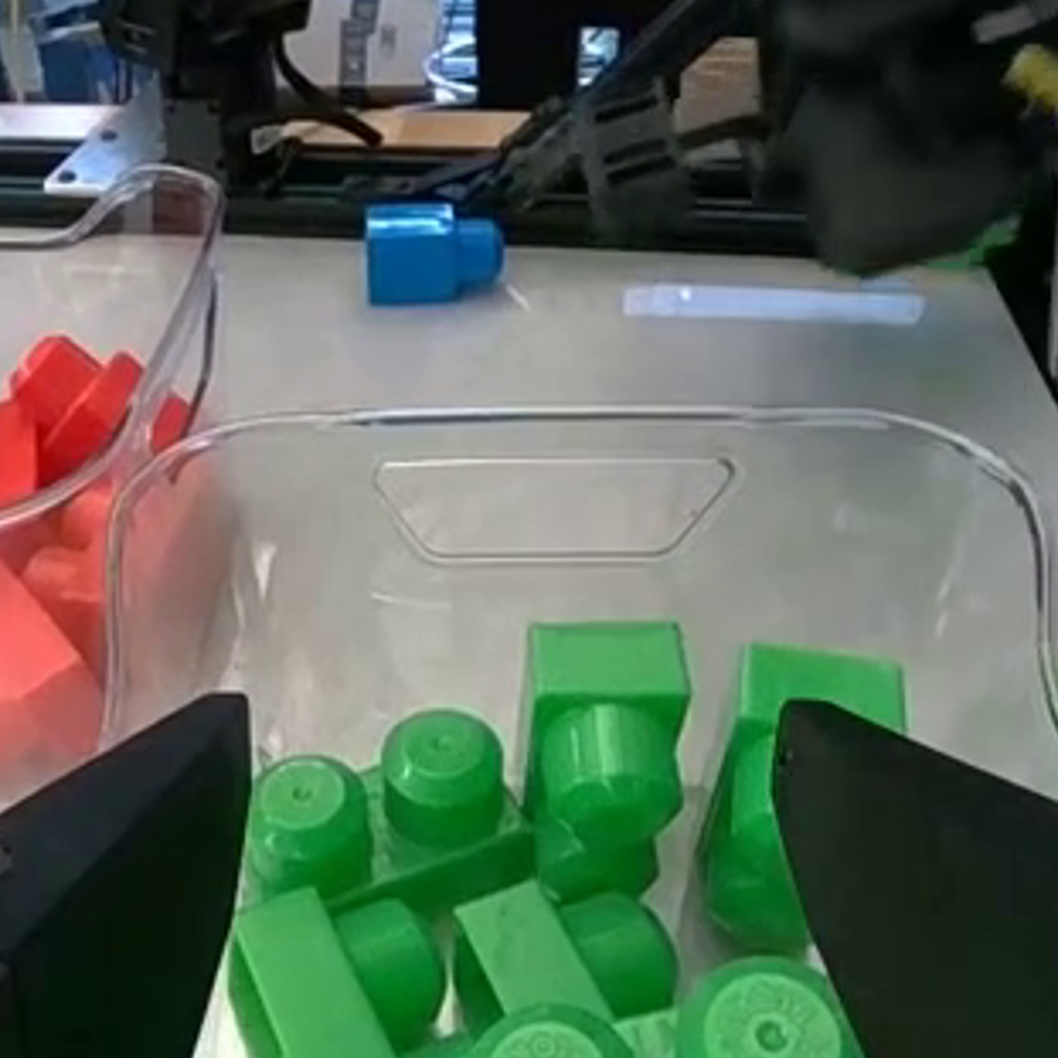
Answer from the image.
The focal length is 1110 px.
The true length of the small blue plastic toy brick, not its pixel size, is 5.9 centimetres.
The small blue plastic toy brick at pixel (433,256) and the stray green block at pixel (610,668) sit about 29.5 centimetres from each other.
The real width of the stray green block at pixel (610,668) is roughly 3.0 centimetres.
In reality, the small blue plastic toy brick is 3.9 centimetres wide.
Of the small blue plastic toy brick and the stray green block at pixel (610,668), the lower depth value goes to the stray green block.
